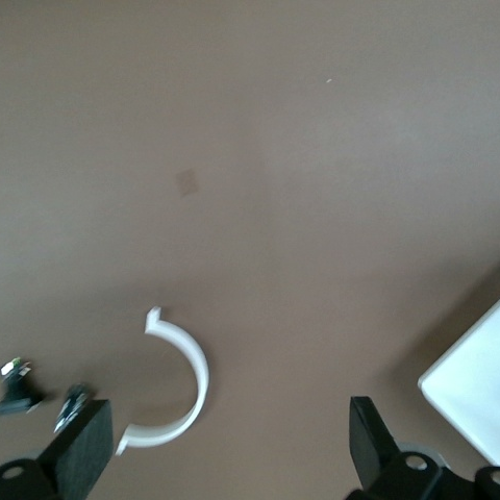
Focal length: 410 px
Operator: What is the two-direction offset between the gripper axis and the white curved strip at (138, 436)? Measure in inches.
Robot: 5.9 in to the left, 8.3 in down
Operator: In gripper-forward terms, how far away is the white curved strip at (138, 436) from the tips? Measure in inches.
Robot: 13.8 in
